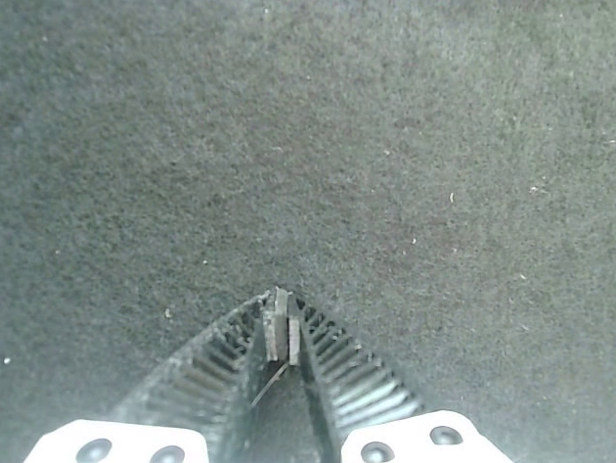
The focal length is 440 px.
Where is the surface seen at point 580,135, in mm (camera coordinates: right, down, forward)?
(85, -30, 140)

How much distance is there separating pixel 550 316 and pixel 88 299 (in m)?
0.141

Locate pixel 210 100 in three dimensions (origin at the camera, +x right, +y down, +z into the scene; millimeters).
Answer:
(-28, -38, 130)

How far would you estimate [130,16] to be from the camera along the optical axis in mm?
126

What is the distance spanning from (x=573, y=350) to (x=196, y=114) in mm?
139

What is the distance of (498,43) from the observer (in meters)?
0.136

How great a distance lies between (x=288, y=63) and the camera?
13.1 cm

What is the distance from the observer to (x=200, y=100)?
0.424 feet

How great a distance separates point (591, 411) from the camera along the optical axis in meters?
0.145

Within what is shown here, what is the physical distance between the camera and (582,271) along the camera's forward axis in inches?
5.63

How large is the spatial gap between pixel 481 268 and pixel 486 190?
0.080ft

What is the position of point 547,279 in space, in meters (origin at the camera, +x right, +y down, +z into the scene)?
(0.075, 0.015, 0.142)

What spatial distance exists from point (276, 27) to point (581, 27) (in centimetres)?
9.5

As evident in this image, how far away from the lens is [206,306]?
13.3 centimetres

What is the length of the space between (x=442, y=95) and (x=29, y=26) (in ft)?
0.397

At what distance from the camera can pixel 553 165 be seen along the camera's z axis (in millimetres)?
140

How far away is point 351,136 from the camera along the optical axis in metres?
0.134

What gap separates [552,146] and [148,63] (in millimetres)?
125
